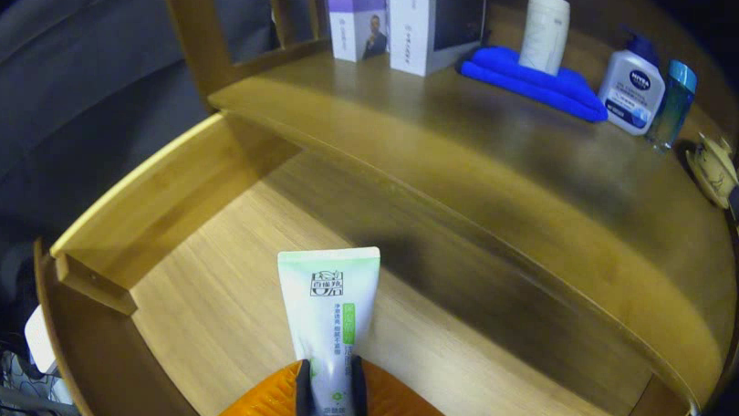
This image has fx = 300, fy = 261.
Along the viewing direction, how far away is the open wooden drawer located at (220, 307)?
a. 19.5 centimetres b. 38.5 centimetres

a

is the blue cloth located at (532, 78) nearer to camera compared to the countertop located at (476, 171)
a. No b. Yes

a

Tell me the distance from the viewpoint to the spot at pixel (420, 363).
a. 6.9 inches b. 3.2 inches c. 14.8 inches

a

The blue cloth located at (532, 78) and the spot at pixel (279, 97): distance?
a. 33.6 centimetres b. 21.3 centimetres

b

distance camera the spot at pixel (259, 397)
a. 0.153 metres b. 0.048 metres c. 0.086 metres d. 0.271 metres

c

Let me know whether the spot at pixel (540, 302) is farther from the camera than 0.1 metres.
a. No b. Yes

b

